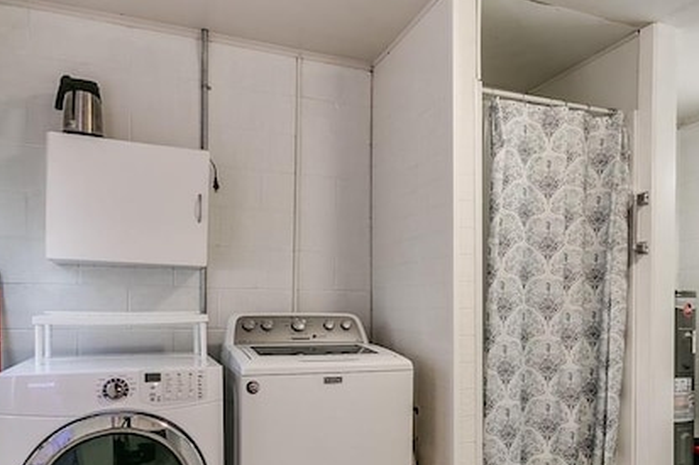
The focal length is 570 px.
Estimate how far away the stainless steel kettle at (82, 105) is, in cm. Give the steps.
Opposite edges: (79, 78), (79, 134)
Real size ~ 23.3 cm
Size in the image = 134 - 78 = 56 px
Depth = focal length * real size / size in the image = 570 * 23.3 / 56 = 237.2 cm
